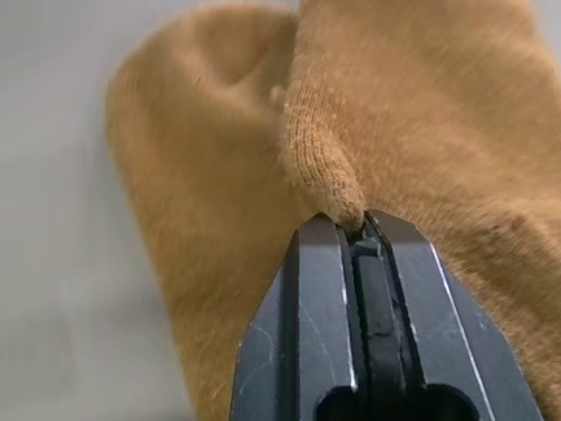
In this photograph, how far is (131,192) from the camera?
0.384ft

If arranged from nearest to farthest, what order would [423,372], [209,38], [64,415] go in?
[423,372] → [64,415] → [209,38]

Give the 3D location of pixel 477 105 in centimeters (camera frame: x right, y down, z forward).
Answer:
(4.7, -2.5, 11.8)

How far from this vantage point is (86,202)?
0.12m

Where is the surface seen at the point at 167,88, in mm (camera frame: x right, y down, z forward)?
(-26, -29, 119)

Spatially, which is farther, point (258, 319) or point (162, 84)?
point (162, 84)

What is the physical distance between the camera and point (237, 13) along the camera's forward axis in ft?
0.42

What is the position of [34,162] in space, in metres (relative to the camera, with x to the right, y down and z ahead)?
(-0.059, -0.011, 0.122)

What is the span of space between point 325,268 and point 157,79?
0.07 meters

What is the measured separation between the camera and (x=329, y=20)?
0.12 meters

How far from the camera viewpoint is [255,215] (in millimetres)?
104

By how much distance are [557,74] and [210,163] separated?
0.09 meters

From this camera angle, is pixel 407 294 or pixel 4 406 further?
pixel 4 406

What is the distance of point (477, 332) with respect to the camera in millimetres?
64

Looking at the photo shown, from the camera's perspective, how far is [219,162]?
0.358 feet

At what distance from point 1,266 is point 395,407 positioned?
90 millimetres

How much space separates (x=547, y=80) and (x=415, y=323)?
9.0 cm

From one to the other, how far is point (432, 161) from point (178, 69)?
0.06 meters

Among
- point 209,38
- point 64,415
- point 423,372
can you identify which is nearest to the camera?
point 423,372

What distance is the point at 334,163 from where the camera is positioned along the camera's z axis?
3.89 inches

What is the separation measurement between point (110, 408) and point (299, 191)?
2.17 inches

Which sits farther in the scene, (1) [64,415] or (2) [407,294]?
(1) [64,415]

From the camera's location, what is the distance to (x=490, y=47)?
12.3 cm
